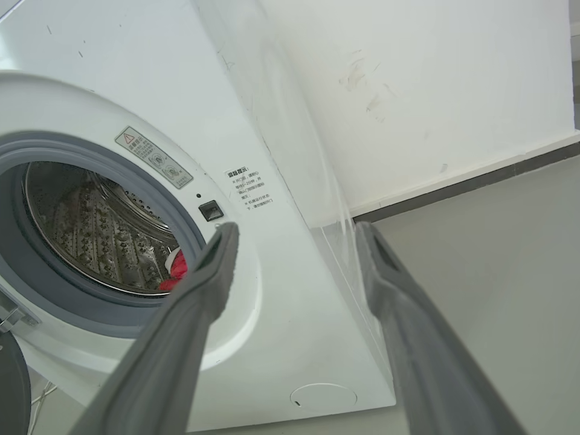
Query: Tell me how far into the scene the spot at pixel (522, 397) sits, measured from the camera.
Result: It's 46.0 cm away.
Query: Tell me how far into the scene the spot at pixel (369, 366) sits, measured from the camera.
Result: It's 45.6 cm away.
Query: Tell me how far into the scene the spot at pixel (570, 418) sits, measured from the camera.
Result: It's 41.1 cm away.
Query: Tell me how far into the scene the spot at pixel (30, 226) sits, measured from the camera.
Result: It's 47.8 cm away.
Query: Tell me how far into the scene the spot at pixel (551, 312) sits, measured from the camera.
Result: It's 53.9 cm away.
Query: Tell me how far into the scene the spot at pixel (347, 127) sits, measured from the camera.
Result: It's 84.6 cm away.
